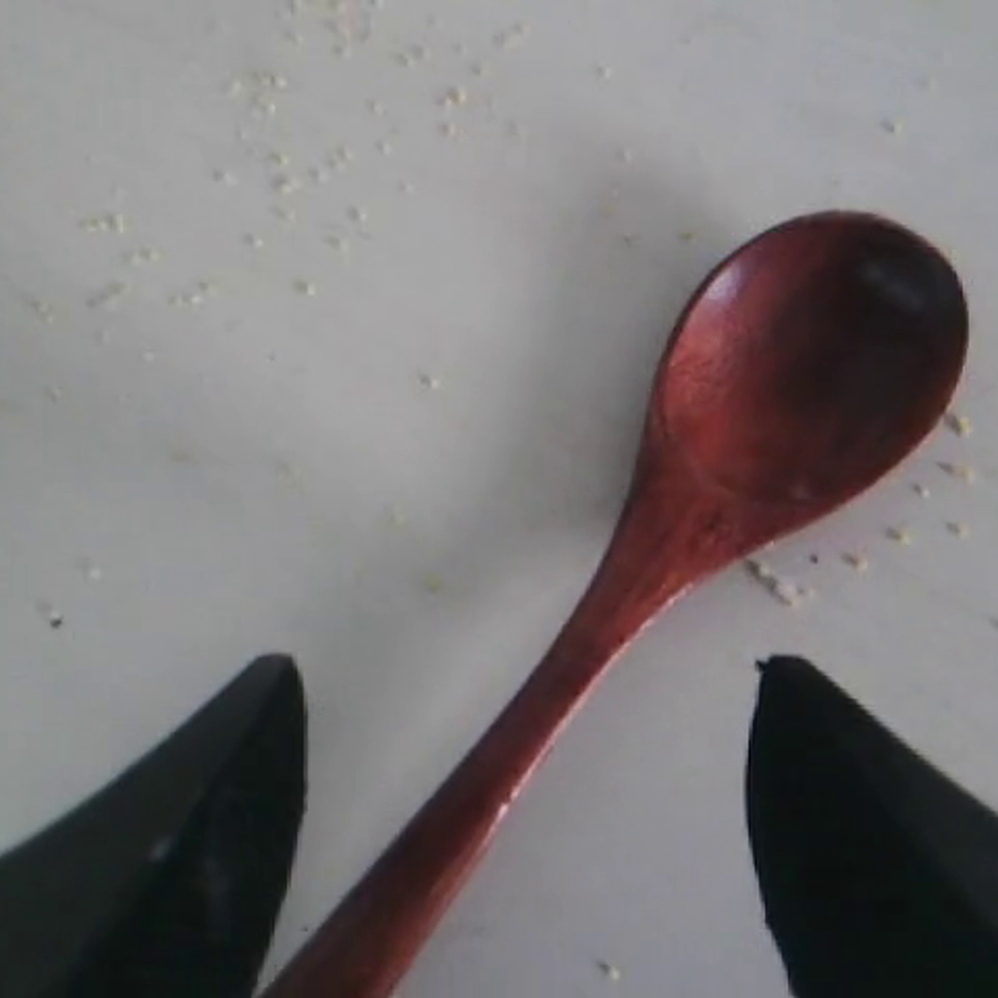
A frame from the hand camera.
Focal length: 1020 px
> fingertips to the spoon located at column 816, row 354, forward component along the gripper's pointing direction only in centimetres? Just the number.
5.2
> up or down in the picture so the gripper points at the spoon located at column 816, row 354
up
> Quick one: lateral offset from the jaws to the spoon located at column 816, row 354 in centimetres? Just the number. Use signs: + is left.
-4.4
